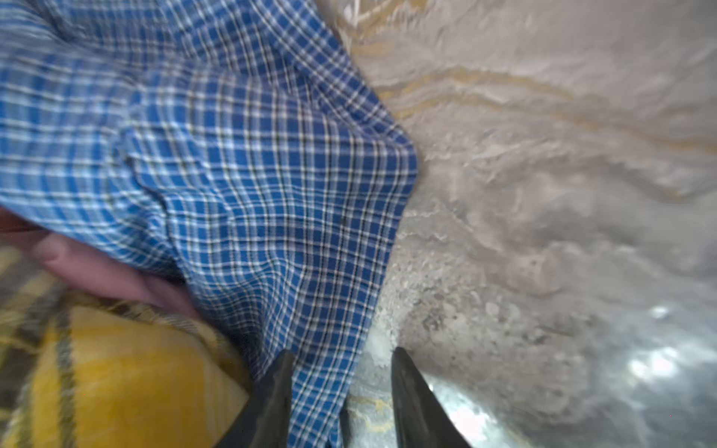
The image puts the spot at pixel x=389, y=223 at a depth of 9.0 centimeters.
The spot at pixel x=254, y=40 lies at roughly 9.5 centimeters from the camera.
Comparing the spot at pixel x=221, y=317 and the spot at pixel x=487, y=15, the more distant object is the spot at pixel x=221, y=317.
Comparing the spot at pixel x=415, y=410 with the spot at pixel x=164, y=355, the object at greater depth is the spot at pixel x=164, y=355.
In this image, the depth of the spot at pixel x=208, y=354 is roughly 10.2 centimeters.
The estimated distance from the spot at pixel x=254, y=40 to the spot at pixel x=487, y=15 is 7.8 centimeters.
